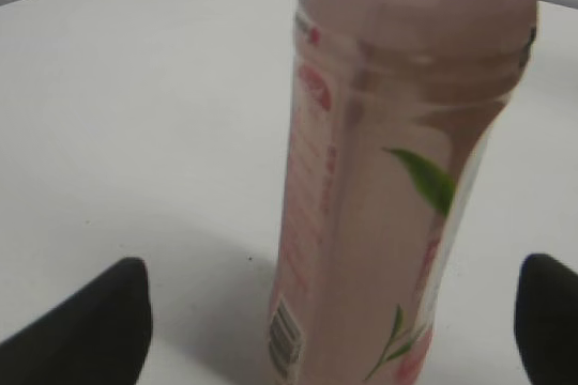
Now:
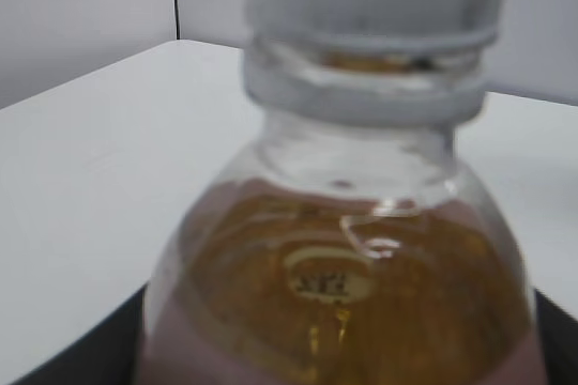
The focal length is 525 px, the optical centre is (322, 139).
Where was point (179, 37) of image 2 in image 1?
out of view
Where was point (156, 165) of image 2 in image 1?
[233, 29]
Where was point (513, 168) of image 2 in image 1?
[550, 62]
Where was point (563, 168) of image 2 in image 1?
out of view
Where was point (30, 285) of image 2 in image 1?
[140, 99]
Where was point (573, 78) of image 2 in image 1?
out of view
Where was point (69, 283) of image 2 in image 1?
[170, 101]
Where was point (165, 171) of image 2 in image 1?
[241, 34]
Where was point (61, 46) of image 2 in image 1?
out of view
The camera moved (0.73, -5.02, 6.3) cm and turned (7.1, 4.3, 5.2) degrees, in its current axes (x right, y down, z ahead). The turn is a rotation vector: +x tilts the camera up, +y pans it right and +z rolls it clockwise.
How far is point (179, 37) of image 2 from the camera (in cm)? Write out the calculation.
In image 1: out of view, so can't triangulate
Estimated depth ≈ 69.9 cm
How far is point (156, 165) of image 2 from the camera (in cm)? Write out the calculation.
In image 1: (233, 29)
Lens distortion: small
Without the rotation = (233, 29) rotated by (-7.1, -4.3, -5.2) degrees = (187, 104)
Shift in y = 104 − 165 = -61 px
Pixels from centre = 104 − 139 = -35 px
Depth = (focal length × move down − pixels from centre × move ahead) ÷ shift = (525 × (-5.02) − (-35) × 6.3) ÷ (-61) = (-2635.5 − (-220.5)) ÷ (-61) = -2415 ÷ (-61) = 39.6 cm
